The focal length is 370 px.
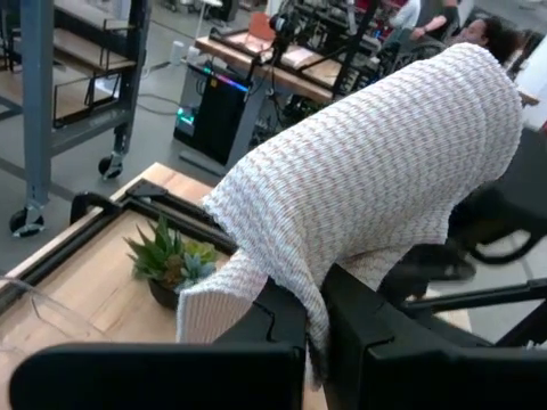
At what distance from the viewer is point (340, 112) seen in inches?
3.84

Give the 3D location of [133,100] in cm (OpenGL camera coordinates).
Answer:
(-66.0, 49.3, -173.6)

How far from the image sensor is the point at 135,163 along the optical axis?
208.9cm

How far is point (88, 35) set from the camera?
1527 millimetres

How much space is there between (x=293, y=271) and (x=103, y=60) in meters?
1.712

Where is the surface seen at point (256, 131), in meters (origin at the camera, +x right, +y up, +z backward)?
(-0.107, 0.474, -2.386)

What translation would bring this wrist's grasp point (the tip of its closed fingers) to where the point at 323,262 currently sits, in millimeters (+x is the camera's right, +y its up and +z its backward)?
(3, 6, 18)

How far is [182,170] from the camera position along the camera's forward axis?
2216 mm

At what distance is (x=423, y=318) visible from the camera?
0.615 metres

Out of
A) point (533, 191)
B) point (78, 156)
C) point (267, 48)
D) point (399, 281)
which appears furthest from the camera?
point (267, 48)

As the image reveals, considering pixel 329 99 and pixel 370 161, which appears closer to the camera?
pixel 370 161

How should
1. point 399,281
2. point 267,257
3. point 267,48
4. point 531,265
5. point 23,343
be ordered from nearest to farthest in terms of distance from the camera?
point 267,257 → point 399,281 → point 23,343 → point 267,48 → point 531,265

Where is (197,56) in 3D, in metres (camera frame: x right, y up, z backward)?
(-0.477, 0.935, -2.314)

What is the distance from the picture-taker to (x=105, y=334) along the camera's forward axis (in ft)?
1.563

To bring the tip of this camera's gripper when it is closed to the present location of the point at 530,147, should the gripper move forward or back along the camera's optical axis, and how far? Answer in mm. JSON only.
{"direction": "forward", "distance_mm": 132}

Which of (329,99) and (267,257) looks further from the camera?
(329,99)

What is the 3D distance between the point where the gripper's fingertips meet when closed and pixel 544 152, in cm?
22.2

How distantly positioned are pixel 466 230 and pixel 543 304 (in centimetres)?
43.7

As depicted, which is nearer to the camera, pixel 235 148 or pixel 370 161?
pixel 370 161

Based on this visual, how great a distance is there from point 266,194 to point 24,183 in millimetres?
1968

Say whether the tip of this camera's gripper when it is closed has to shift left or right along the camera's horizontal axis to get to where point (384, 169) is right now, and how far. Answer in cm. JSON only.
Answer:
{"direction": "right", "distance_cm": 1.9}

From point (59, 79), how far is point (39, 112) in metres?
0.366

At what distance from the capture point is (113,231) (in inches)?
24.42

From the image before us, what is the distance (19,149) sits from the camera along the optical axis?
1854mm

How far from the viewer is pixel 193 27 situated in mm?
4214

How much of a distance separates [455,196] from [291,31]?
7.540ft

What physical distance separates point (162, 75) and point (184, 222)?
2.969 metres
